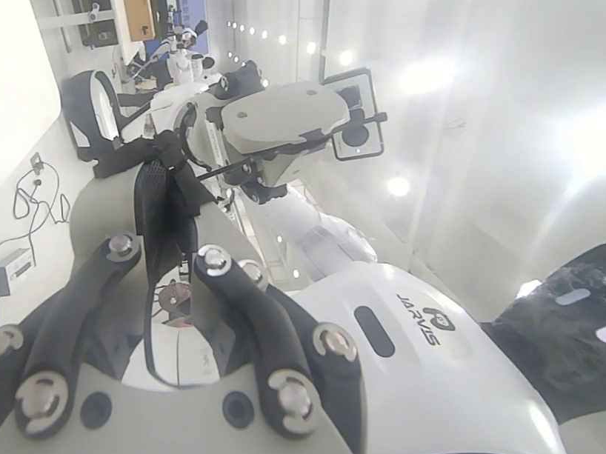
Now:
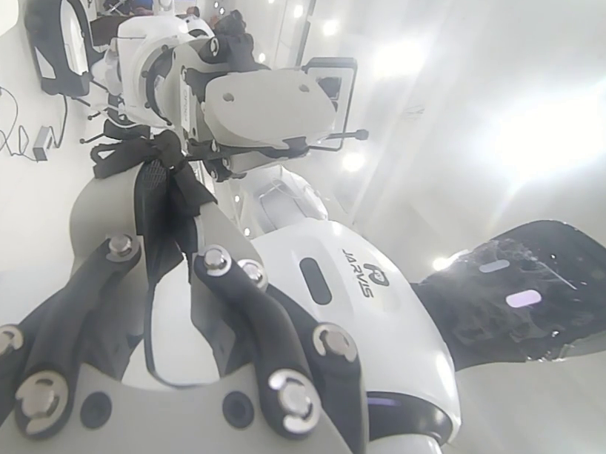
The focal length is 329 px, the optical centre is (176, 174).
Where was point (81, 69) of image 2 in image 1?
[112, 134]
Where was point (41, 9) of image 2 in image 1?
[73, 88]
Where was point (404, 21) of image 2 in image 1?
[422, 41]
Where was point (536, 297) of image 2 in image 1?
out of view
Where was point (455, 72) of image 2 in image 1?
[490, 81]
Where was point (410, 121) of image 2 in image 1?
[452, 136]
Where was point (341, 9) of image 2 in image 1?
[354, 40]
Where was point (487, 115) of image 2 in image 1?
[539, 119]
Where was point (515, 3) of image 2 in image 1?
[538, 6]
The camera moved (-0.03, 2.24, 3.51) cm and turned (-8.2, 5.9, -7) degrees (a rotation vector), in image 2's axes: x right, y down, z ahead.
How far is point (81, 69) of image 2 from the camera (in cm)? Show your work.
Match in image 1: (112, 134)
Lens distortion: small
With the camera's turn undone = (112, 134) rotated by (8.2, -5.9, 7) degrees = (82, 73)
Parallax in y = 73 − 69 = 4 px, too small to triangulate
Depth by eye ≈ 241.8 cm
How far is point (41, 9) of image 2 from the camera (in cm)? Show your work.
Match in image 1: (73, 88)
Lens distortion: small
With the camera's turn undone = (73, 88) rotated by (8.2, -5.9, 7) degrees = (43, 15)
Parallax in y = 15 − 9 = 6 px, too small to triangulate
Depth by eye ≈ 217.3 cm
